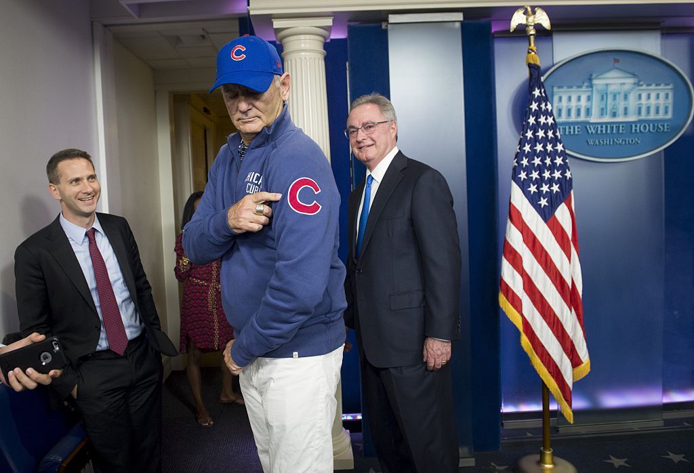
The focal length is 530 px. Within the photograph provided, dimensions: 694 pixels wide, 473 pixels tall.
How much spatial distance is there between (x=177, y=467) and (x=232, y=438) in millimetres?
461

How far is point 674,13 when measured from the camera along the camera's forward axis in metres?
3.15

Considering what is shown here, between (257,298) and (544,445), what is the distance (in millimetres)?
2128

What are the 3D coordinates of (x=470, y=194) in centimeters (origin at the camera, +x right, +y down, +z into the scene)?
(71, -24, 302)

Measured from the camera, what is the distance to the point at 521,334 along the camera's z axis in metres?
2.69

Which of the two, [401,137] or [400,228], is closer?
[400,228]

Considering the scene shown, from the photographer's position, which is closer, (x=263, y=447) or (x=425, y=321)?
(x=263, y=447)

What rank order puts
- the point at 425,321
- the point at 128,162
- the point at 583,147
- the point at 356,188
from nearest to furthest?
the point at 425,321 < the point at 356,188 < the point at 583,147 < the point at 128,162

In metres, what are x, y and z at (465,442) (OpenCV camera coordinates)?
(0.67, 1.16, 2.95)

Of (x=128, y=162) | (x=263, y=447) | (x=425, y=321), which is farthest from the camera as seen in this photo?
(x=128, y=162)

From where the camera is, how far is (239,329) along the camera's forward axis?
1.44 meters

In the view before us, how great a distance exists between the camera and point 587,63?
3.24 metres

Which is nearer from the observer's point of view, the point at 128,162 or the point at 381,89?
the point at 381,89

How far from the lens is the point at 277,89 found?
1370 mm

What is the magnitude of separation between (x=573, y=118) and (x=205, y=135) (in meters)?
4.56

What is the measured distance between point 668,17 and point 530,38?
4.07 feet

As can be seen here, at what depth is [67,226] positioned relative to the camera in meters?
2.25

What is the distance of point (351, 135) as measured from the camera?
2.40 m

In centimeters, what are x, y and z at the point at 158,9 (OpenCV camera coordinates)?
(-125, -151, 351)

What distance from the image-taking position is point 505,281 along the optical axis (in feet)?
8.87

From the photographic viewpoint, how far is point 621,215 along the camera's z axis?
3291 millimetres

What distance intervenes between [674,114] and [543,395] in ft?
6.39

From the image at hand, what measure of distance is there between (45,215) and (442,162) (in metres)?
2.13
